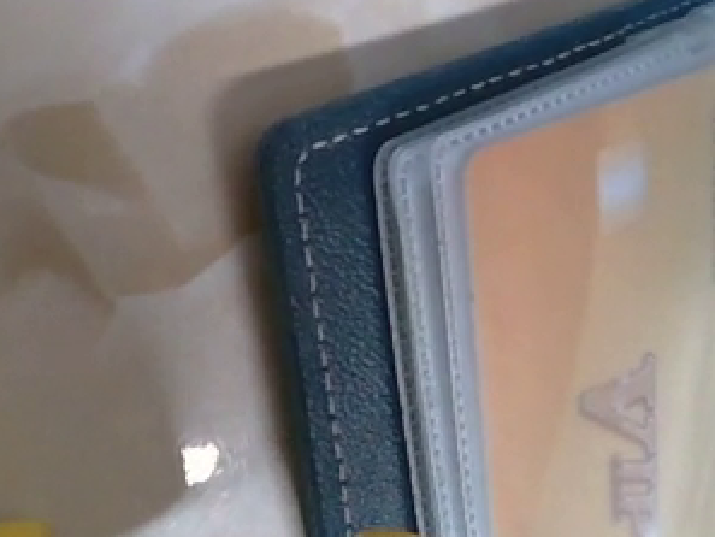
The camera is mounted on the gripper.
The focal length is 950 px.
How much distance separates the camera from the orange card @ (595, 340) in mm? About 130 millimeters from the camera.
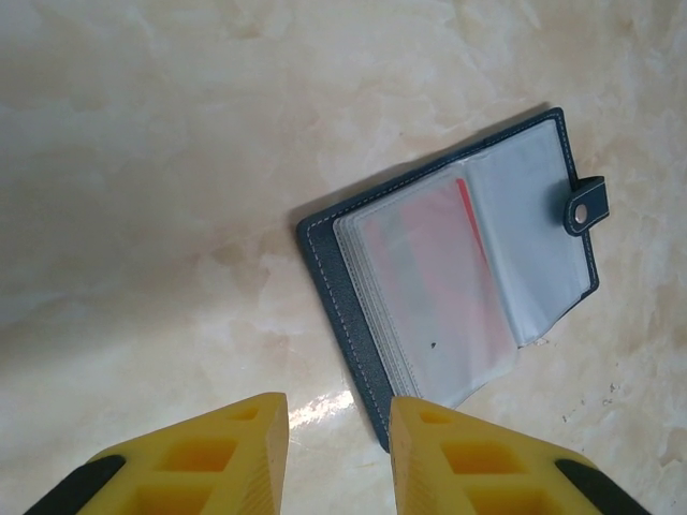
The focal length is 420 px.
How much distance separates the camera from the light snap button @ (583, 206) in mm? About 207 millimeters from the camera.
